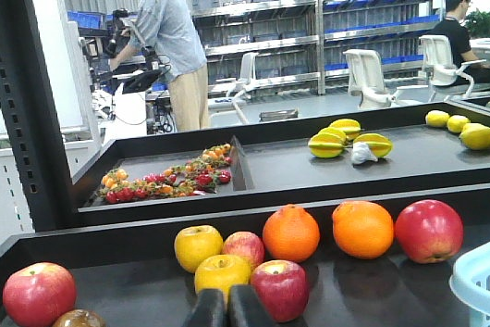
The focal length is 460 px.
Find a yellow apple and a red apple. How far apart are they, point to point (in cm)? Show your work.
Yellow apple: at (197, 243), depth ≈ 73.7 cm
Red apple: at (427, 227), depth ≈ 68.5 cm
Offset in the image plane ≈ 34.7 cm
Depth offset = 73.7 - 68.5 = 5.2 cm
Distance = sqrt(offset in the image plane^2 + depth offset^2) = sqrt(34.7^2 + 5.2^2) = 35.1 cm
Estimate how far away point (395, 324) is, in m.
0.585
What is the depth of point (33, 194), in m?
0.831
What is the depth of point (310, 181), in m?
1.156
